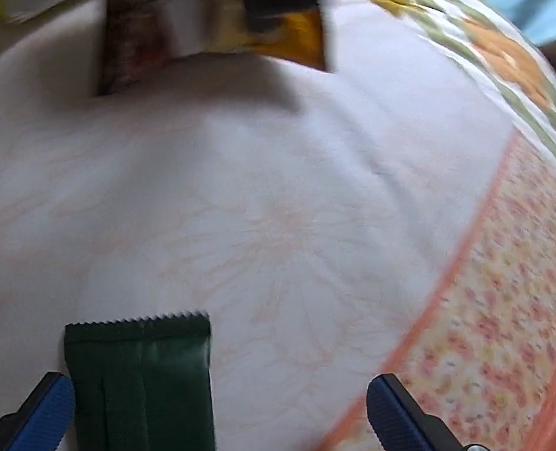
distance camera to the point at x=441, y=170 (mm) = 184
the point at x=96, y=120 distance to camera (mm) = 143
depth at the point at x=110, y=183 (mm) = 134
farther item, the point at x=93, y=381 vs the point at x=237, y=339 = point at x=237, y=339
